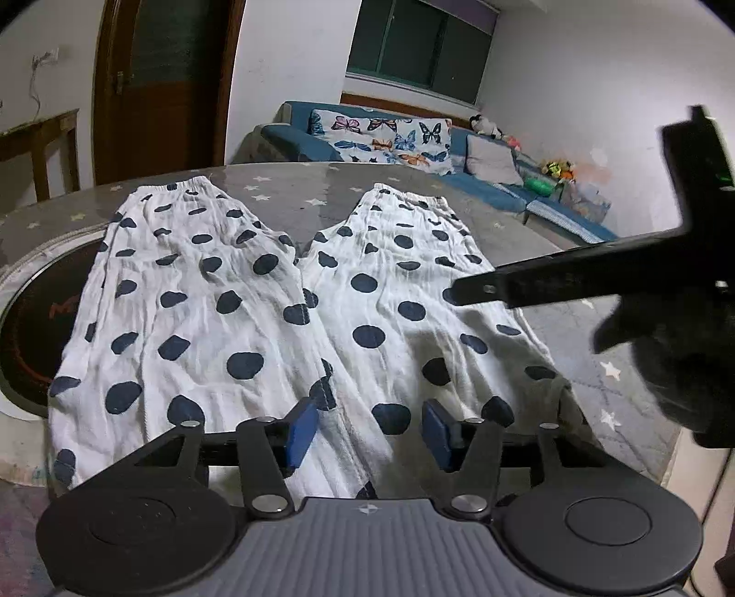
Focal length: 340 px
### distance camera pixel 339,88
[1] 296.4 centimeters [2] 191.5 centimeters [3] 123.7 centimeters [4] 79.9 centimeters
2

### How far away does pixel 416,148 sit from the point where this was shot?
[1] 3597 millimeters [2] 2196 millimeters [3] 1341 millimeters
2

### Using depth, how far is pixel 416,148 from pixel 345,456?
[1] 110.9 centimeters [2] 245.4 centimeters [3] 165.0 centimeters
2

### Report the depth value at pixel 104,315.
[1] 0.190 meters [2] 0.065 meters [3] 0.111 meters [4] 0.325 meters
1

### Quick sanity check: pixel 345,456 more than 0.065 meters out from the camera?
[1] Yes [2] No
1

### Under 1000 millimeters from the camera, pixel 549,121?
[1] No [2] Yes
1

